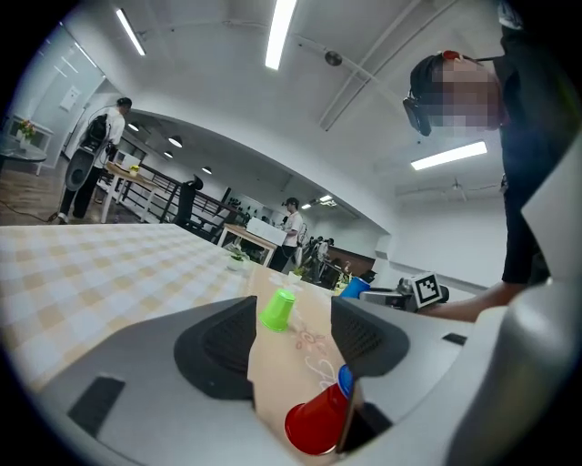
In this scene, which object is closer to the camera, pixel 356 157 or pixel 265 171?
pixel 356 157

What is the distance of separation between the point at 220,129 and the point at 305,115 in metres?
1.829

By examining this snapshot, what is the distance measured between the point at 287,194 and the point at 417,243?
15.079 feet

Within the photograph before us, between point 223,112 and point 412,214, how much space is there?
4.959 meters

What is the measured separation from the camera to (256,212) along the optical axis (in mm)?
5581

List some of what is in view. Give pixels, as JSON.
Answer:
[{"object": "red cups", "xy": [316, 424]}]

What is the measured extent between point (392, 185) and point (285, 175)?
375.9 cm

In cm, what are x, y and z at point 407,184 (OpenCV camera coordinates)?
(283.0, -117.1, 271.2)

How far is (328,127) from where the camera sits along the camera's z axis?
247.0 cm

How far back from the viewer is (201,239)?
614 millimetres

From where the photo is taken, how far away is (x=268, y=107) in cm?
232.0

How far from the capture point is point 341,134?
8.403ft

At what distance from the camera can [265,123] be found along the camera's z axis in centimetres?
233.8

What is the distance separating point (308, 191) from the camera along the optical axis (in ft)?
17.728

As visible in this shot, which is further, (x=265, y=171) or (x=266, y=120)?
(x=265, y=171)

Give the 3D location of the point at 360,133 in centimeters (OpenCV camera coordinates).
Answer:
(138.5, -202.6, 230.4)

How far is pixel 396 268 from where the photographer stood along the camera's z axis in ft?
9.156

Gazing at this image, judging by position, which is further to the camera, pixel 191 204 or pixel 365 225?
pixel 365 225
